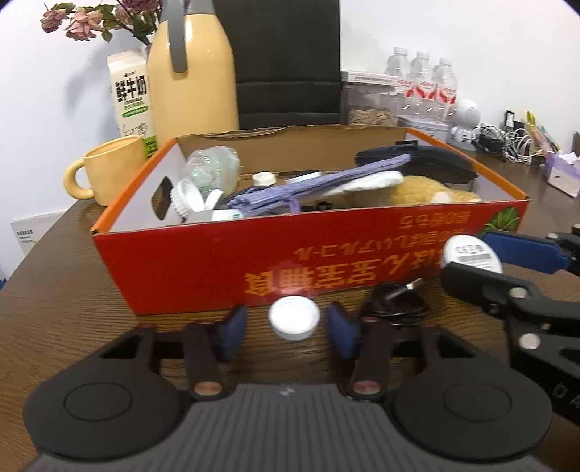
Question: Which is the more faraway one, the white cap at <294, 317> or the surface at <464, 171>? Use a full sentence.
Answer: Seen from the camera, of the white cap at <294, 317> and the surface at <464, 171> the further one is the surface at <464, 171>.

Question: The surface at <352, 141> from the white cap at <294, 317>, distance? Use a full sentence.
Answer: A string stretched from the surface at <352, 141> to the white cap at <294, 317> would measure 0.272 meters.

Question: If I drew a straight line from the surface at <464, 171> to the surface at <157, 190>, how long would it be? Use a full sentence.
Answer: The surface at <464, 171> and the surface at <157, 190> sit about 0.277 meters from each other.

